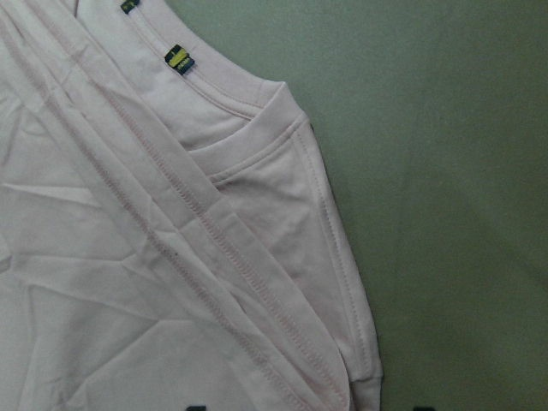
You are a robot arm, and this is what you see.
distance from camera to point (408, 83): 19.5 cm.
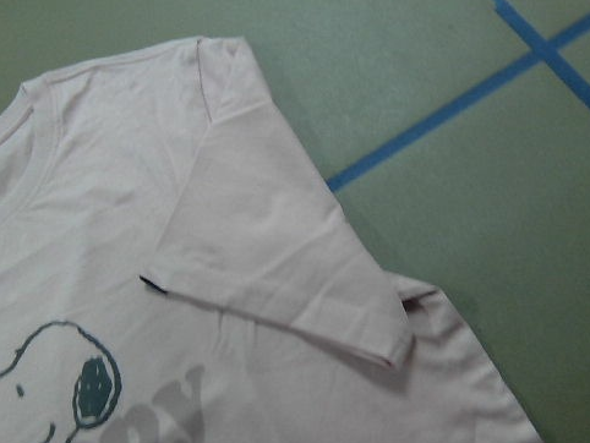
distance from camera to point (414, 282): 31.4 cm.
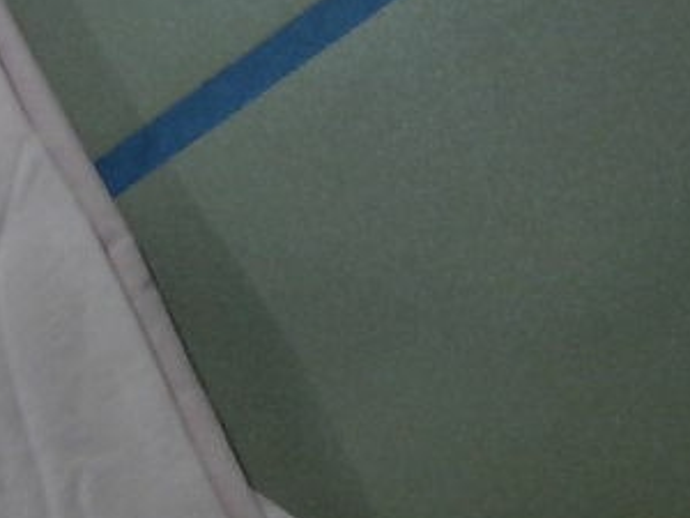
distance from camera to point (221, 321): 21.3 cm.
